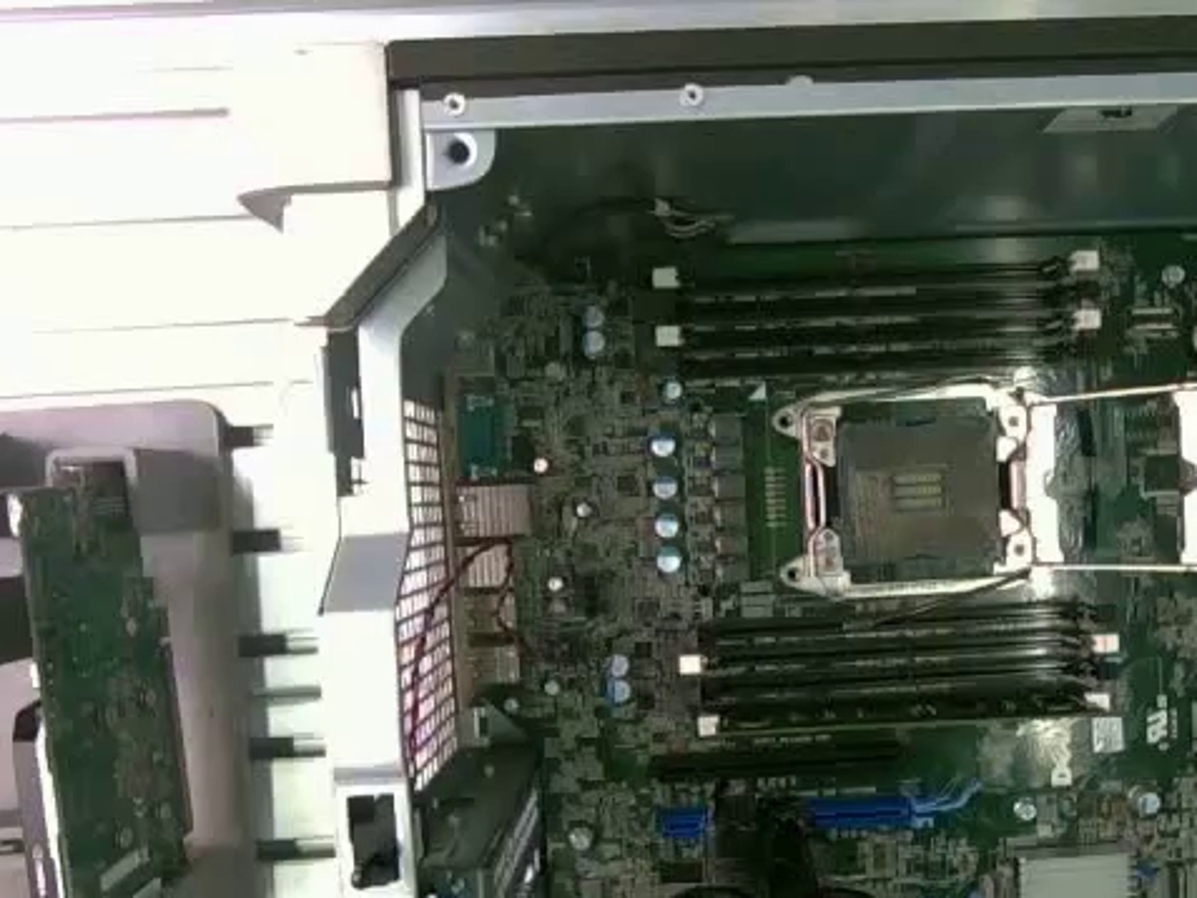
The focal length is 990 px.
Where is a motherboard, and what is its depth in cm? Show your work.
Position in the image: (902, 540)
Endpoints: (863, 246), (885, 893)
Size in pixels = sqrt((885 - 863)^2 + (893 - 246)^2) = 647 px
Real size: about 23.7 cm
Depth = focal length * real size / size in pixels = 990 * 23.7 / 647 = 36.3 cm
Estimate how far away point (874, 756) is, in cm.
36.1
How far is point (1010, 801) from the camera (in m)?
0.37
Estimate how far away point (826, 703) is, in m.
0.36
